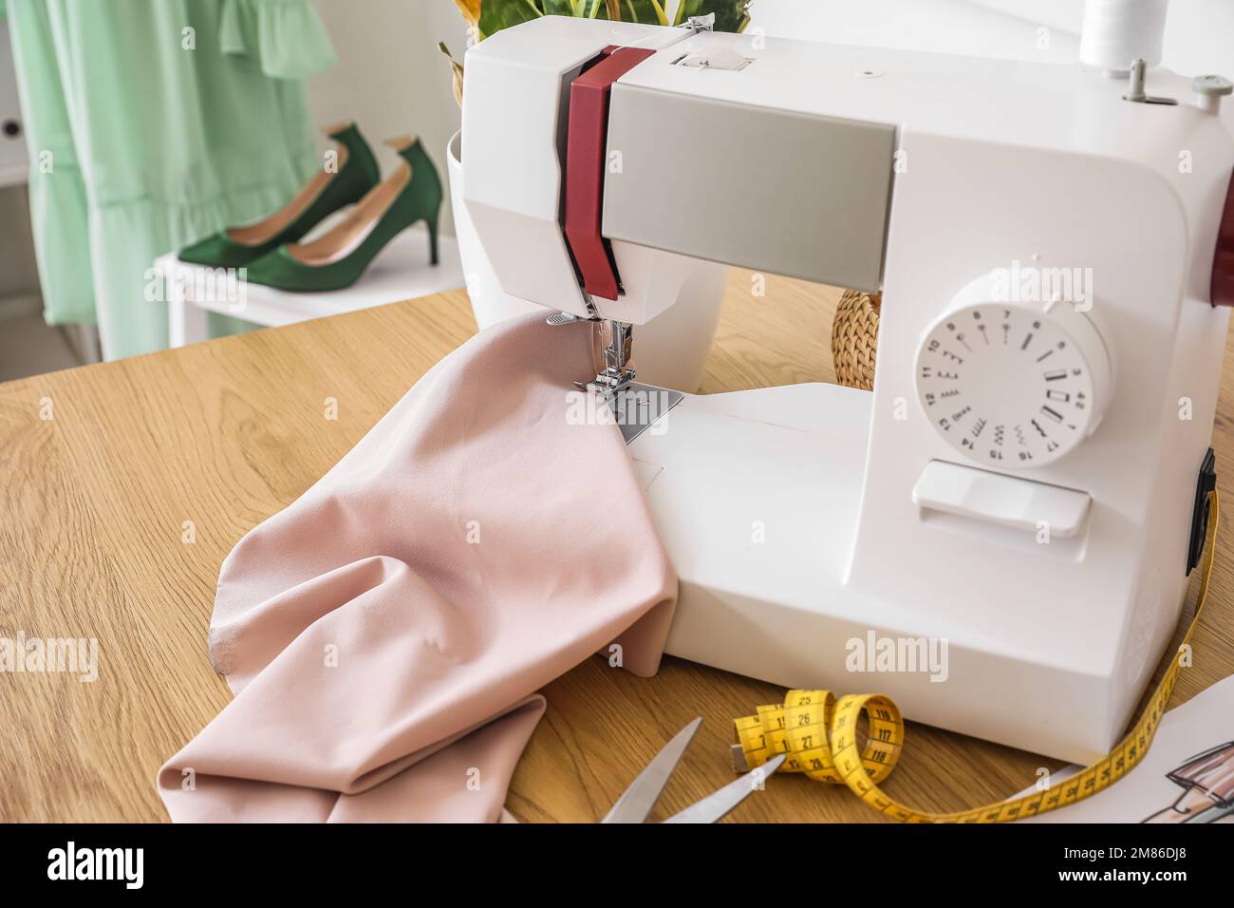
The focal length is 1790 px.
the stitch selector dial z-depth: 716mm
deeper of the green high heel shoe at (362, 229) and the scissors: the green high heel shoe
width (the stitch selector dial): 65mm
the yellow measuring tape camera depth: 761mm
